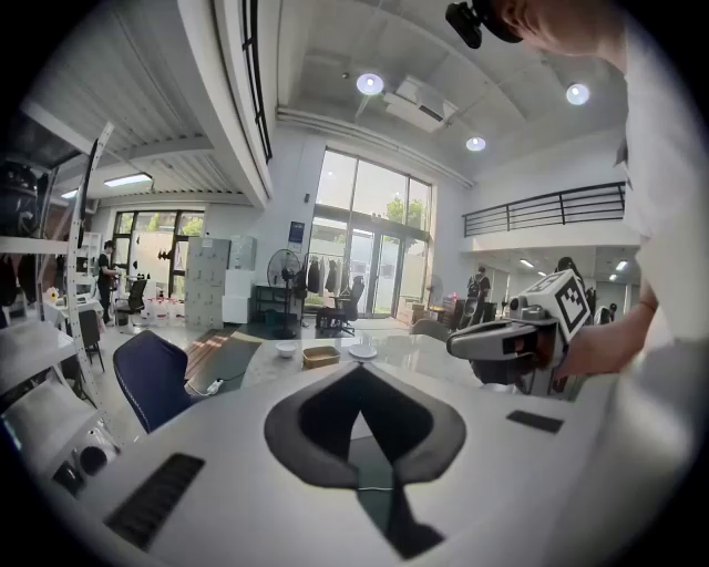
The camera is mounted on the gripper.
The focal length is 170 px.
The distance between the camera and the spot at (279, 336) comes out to 8.2 feet.
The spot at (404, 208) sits 15.0 feet from the camera.
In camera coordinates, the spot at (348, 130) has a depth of 10.7 feet.
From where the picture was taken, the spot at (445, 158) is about 13.9 feet away.
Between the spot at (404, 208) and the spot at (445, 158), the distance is 7.5 feet.
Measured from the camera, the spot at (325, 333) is 9.8 feet away.
